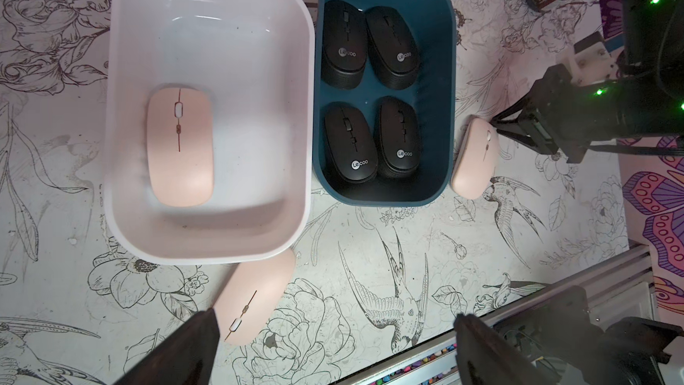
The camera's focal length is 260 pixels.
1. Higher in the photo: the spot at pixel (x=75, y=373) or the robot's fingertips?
the robot's fingertips
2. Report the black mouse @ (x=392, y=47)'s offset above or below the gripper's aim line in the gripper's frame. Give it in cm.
up: 8.1
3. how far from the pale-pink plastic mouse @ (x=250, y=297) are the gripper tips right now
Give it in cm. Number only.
20.6
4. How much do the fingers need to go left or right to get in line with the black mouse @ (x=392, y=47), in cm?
right: 6.6
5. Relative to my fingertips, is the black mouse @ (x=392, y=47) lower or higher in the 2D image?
higher
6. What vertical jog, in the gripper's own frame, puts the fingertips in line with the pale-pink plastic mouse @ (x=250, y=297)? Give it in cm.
down: 13.4
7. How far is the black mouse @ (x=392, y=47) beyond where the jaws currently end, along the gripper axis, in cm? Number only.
29.2
